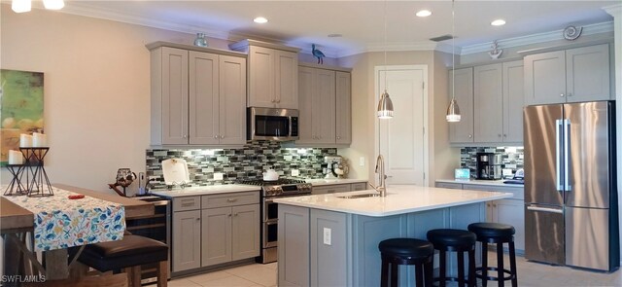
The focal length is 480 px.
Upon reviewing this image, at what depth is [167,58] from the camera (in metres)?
4.76

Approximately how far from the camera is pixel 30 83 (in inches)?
165

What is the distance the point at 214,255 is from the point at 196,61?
1984 millimetres

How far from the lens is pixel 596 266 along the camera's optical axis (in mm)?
4688

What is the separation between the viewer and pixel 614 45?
463 cm

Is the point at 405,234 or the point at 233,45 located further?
the point at 233,45

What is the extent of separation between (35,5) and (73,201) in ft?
9.62

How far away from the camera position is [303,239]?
3.70 m

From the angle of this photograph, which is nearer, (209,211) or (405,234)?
(405,234)

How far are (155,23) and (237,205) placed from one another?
2.06 metres

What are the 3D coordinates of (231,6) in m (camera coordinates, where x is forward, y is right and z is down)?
(4.51, -0.74, -1.29)

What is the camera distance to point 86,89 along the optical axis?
453 centimetres

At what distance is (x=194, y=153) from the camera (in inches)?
207

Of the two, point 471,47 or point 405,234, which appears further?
point 471,47

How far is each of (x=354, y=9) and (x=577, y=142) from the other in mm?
2584

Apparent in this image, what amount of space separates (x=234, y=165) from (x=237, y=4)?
6.40 ft

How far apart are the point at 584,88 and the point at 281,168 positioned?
138 inches

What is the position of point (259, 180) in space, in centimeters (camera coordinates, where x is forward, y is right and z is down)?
(565, -60, 44)

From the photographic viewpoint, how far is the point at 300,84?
19.6ft

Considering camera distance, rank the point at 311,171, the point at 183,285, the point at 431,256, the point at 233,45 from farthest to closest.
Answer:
the point at 311,171, the point at 233,45, the point at 183,285, the point at 431,256

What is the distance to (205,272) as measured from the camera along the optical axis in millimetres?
4812

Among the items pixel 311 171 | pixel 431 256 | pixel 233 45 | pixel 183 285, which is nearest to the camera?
pixel 431 256

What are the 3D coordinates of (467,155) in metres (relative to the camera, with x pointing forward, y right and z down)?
(6.50, 2.13, 0.16)
